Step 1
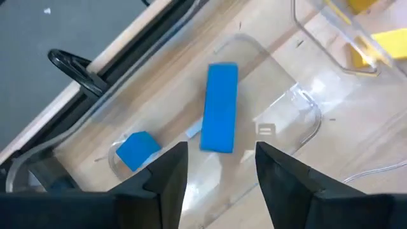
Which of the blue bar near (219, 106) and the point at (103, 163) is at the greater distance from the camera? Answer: point at (103, 163)
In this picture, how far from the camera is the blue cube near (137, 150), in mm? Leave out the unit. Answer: 217
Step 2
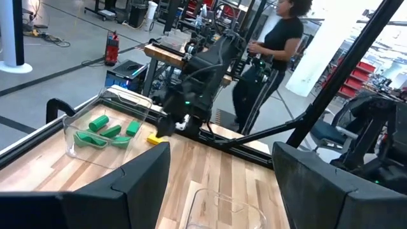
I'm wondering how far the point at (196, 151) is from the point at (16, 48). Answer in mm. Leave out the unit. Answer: 2584
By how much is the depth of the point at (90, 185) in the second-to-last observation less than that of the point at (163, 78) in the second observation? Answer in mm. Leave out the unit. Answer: 2352
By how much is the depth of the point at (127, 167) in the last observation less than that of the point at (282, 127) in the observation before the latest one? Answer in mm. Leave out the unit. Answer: 157
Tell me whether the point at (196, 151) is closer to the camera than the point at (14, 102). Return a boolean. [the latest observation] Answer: True
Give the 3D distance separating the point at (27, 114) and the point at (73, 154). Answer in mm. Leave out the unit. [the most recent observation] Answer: 1751
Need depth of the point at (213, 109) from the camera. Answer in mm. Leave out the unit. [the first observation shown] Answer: 210
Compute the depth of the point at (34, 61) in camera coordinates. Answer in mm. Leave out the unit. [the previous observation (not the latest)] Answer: 1222
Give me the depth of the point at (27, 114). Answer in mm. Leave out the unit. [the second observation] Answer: 1796
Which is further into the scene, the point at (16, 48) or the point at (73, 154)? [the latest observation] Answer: point at (16, 48)
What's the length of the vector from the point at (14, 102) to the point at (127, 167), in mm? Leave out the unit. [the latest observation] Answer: 2484
